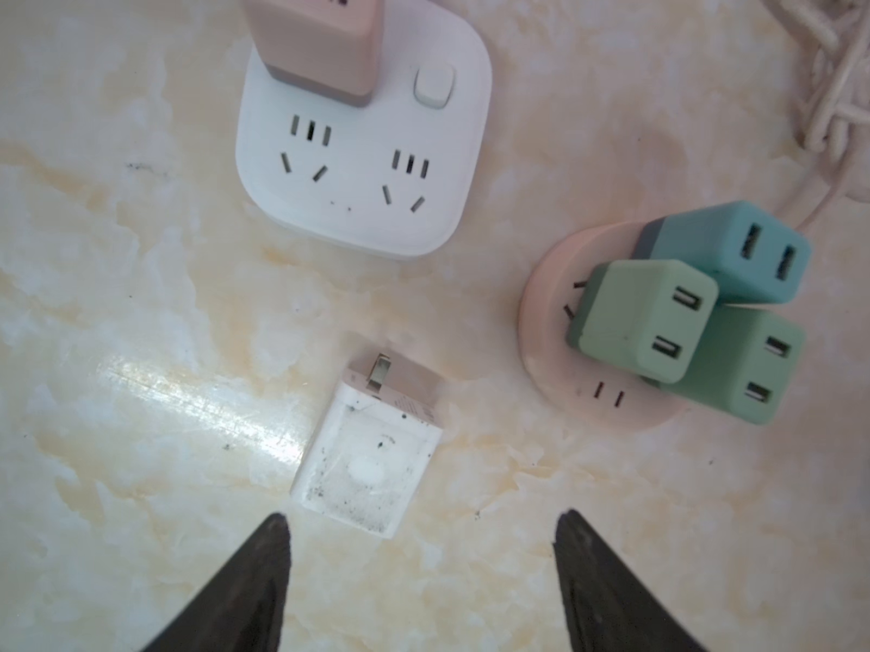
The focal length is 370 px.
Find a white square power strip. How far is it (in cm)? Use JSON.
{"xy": [362, 177], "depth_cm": 15.3}
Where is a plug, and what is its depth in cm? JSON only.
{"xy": [732, 240], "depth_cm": 13.3}
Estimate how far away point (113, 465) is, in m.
0.178
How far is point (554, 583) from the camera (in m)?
0.225
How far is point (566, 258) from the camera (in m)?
0.175
